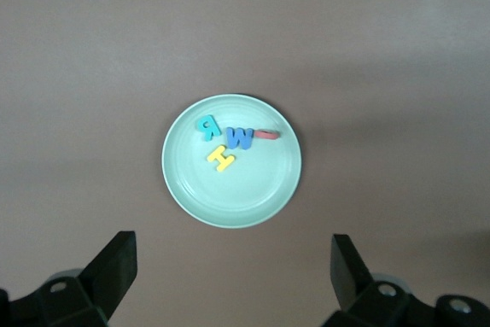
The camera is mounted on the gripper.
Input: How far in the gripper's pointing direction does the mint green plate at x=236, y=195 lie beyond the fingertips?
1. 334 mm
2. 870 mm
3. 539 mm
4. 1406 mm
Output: 1
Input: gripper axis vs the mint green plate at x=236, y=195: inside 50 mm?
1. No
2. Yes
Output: 1
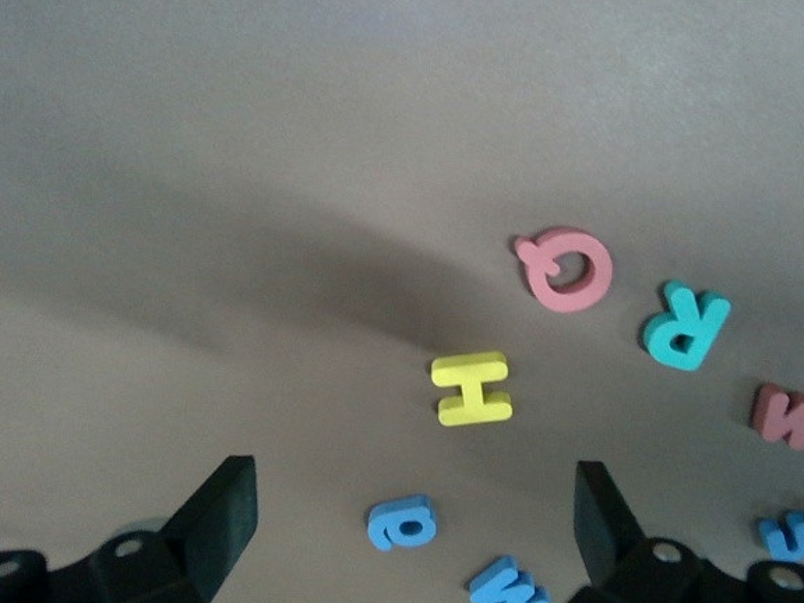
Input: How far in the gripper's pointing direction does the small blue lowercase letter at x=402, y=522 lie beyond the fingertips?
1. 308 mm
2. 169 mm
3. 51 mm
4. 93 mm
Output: 4
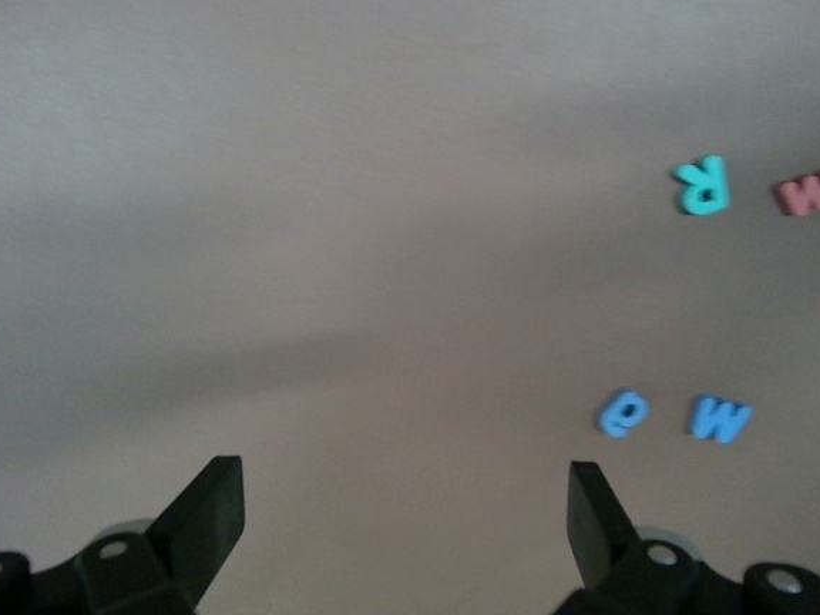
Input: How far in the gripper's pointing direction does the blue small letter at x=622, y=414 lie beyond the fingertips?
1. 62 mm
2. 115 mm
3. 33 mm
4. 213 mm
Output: 4
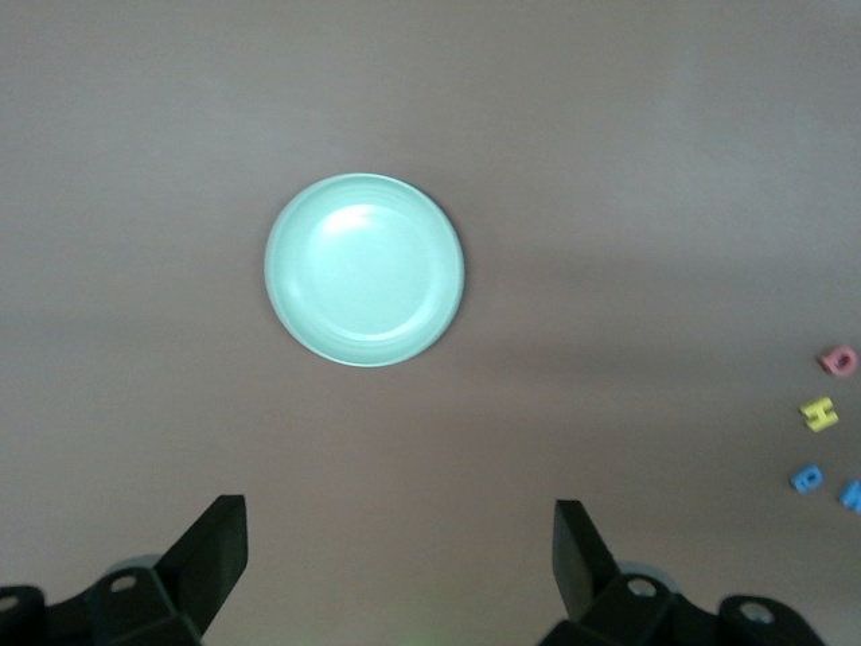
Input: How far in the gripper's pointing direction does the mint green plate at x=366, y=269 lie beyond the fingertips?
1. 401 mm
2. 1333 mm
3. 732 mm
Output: 1
